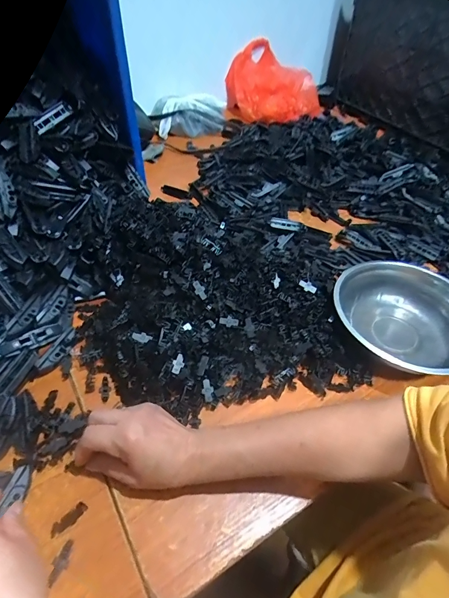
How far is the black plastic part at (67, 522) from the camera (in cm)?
33.8
